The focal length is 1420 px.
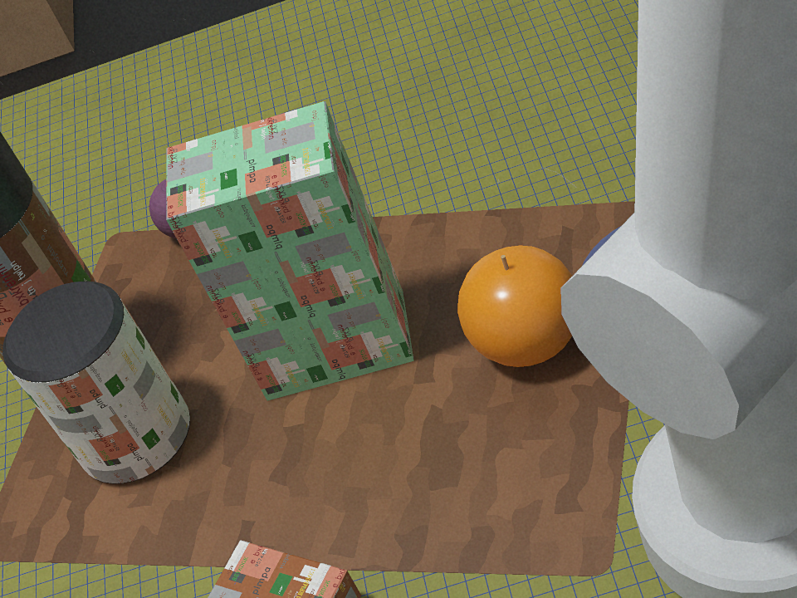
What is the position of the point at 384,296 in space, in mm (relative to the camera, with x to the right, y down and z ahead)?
(-8, -2, 820)

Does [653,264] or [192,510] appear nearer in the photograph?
[653,264]

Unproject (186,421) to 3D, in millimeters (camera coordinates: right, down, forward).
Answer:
(-130, 75, 870)

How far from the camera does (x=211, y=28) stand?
116.3 centimetres

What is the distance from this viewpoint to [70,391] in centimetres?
79.3

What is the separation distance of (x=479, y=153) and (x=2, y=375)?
35.7 cm

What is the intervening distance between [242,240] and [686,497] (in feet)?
0.896

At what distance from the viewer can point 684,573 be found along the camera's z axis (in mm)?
686

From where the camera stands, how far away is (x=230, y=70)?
43.99 inches

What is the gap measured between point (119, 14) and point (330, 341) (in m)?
1.729

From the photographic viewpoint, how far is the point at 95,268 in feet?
3.291

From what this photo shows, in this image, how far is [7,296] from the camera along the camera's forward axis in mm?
835

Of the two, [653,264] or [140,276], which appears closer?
[653,264]

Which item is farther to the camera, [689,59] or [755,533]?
[755,533]

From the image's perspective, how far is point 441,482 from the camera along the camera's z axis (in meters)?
0.799

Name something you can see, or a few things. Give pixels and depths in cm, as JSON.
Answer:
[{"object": "can", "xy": [97, 381], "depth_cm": 79.5}]

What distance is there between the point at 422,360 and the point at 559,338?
0.097 meters

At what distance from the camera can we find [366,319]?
83.3 cm
